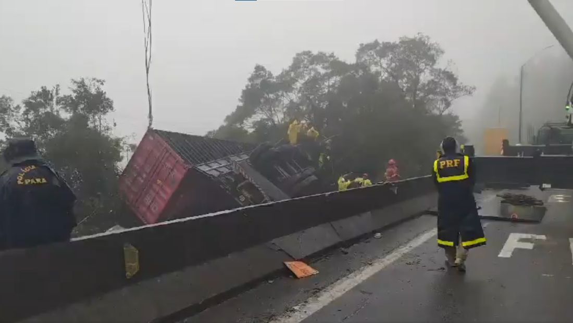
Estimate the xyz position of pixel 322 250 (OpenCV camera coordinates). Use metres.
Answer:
(0.52, 1.27, 7.90)

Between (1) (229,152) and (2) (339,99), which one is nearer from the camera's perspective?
(1) (229,152)

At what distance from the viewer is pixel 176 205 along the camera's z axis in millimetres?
17156

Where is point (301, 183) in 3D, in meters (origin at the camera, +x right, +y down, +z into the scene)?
(0.58, 0.84, 21.08)

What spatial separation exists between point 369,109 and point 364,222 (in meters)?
33.2

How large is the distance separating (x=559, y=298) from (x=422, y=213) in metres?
7.63

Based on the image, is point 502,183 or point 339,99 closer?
point 502,183

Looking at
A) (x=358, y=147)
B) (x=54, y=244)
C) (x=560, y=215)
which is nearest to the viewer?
(x=54, y=244)

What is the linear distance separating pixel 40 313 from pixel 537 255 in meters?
6.84

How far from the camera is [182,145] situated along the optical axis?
18156 millimetres

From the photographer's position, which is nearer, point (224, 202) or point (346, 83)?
point (224, 202)

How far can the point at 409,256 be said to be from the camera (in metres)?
8.04

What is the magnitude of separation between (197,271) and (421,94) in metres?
48.3

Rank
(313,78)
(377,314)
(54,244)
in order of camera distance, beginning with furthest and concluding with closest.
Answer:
(313,78)
(377,314)
(54,244)

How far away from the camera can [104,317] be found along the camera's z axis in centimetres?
416

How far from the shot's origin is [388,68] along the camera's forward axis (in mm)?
52219

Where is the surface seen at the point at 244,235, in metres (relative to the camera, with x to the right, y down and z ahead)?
(-0.49, 0.85, 6.37)

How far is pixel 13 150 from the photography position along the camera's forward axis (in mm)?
4262

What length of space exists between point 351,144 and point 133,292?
3438 centimetres

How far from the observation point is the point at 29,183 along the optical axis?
4105 mm

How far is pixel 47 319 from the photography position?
12.4 ft

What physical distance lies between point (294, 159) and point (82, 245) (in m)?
18.3

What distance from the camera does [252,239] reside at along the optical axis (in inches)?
257
